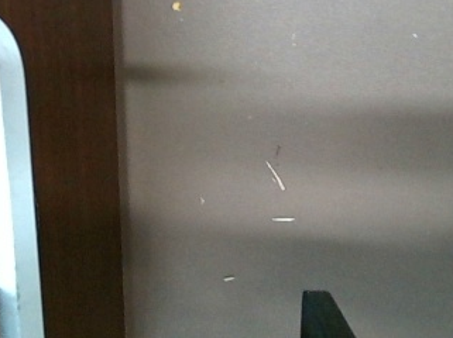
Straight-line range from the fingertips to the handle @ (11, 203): 2.1 inches.
